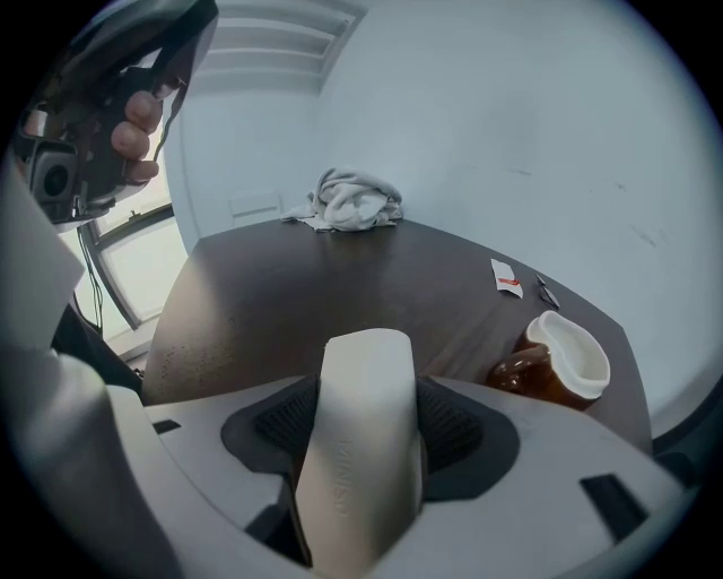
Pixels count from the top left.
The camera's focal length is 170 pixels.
Q: Seen from the camera, which is farther off, the spot at pixel (362, 138) or the spot at pixel (468, 330)?
A: The spot at pixel (362, 138) is more distant.
Q: Work out how far the cream-coloured oblong case @ (359, 435) is from the camera's viewpoint.
A: The cream-coloured oblong case @ (359, 435) sits about 7.3 cm away.
Q: Is the spot at pixel (389, 255) farther from the camera than the spot at pixel (244, 379), or is it the other way around?
A: That would be the spot at pixel (389, 255).
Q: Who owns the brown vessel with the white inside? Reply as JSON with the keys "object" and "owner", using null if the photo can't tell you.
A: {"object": "brown vessel with white inside", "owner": null}
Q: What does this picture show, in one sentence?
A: A wide-angle view from a gripper shows a cream-coloured oblong object between its jaws, above a dark table with a brown mug-like vessel and a crumpled cloth.
Q: Is the spot at pixel (443, 389) out past 2.9 cm from the camera? (yes/no)
A: yes
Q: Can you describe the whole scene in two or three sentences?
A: A dark table stands against pale walls, with a crumpled light-coloured cloth at the back and a small white and red item, a small dark item and a glossy brown vessel on the right. In the foreground, a white gripper with black pads has a cream oblong object between its jaws. At the upper left, a hand holds a dark device near a bright window.
